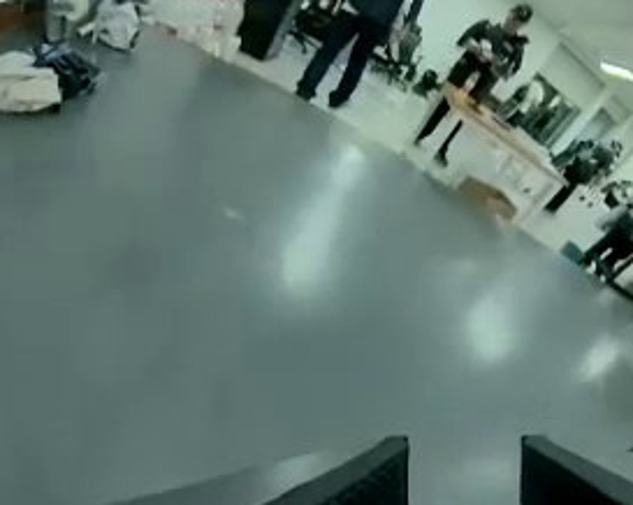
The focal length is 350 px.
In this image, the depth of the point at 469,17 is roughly 189.6 in.
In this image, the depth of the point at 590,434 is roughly 32.9 in.
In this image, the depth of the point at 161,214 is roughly 38.5 in.
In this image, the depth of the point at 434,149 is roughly 131.1 in.
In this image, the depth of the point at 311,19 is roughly 168.0 in.
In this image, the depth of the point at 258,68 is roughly 117.7 in.
